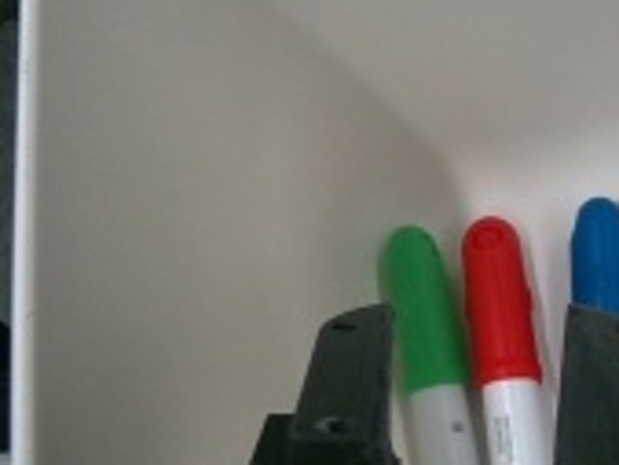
- viewer distance to pixel column 141, row 338 (cm): 10.3
- farther one between pixel column 45, row 426 and pixel column 177, row 34: pixel column 177, row 34
- pixel column 554, row 86 vs pixel column 206, row 419 closest: pixel column 206, row 419
- pixel column 159, row 97 distance from viewpoint (cm): 12.4
- estimated depth of pixel column 71, row 12 (cm): 10.6
- d(pixel column 159, row 97, pixel column 554, row 86) (cm): 10.9
